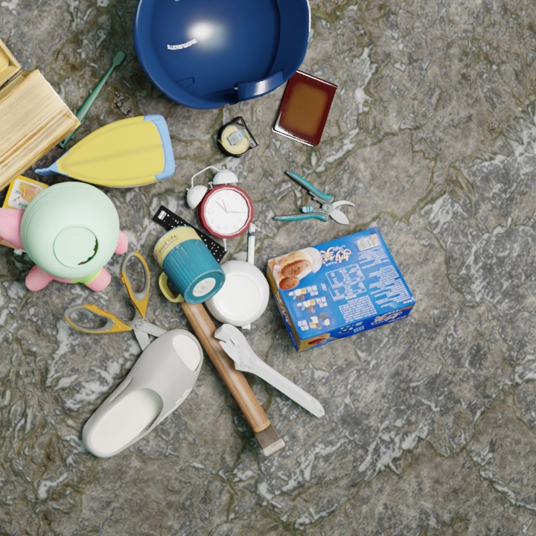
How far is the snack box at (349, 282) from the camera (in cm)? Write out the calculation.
Edge pixels: (278, 307), (399, 269)
Physical size ≈ 21.6 cm
Apparent size = √((399 − 278)² + (307 − 269)²) = 127 px
Focal length ≈ 680 px
Depth = focal length × physical size ÷ apparent size = 680 × 21.6 ÷ 127 = 115.7 cm
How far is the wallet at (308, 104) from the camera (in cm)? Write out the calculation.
Edge pixels: (314, 76), (293, 139)
Physical size ≈ 11.7 cm
Apparent size = √((314 − 293)² + (139 − 76)²) = 66 px
Depth = focal length × physical size ÷ apparent size = 680 × 11.7 ÷ 66 = 120.5 cm
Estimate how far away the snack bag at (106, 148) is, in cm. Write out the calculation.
Edge pixels: (35, 172), (171, 144)
Physical size ≈ 21.9 cm
Apparent size = √((171 − 35)² + (172 − 144)²) = 139 px
Depth = focal length × physical size ÷ apparent size = 680 × 21.9 ÷ 139 = 107.1 cm
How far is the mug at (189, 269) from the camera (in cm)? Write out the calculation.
Edge pixels: (162, 236), (207, 300)
Physical size ≈ 13.0 cm
Apparent size = √((207 − 162)² + (300 − 236)²) = 78 px
Depth = focal length × physical size ÷ apparent size = 680 × 13.0 ÷ 78 = 113.3 cm
